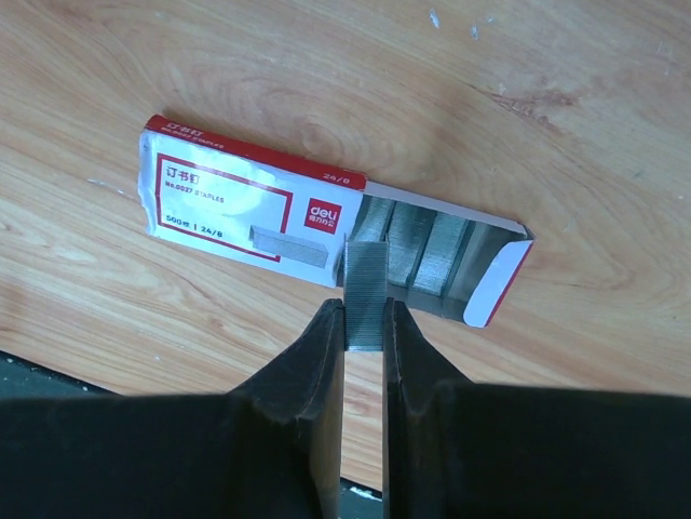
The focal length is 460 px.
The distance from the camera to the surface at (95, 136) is 15.4cm.
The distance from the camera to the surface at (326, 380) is 8.5cm.
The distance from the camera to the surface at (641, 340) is 16.4cm.
